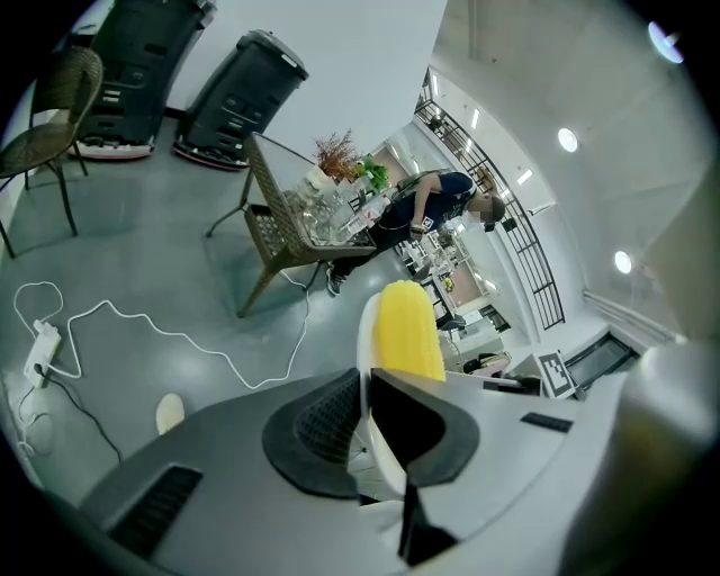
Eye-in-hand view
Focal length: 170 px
Of the pair pixel (258, 387) and pixel (309, 398), the one farther out is pixel (258, 387).
Straight-line distance, pixel (258, 387) to pixel (309, 398): 91 cm.
Along the camera's viewing axis, pixel (470, 356) is 453 cm out.
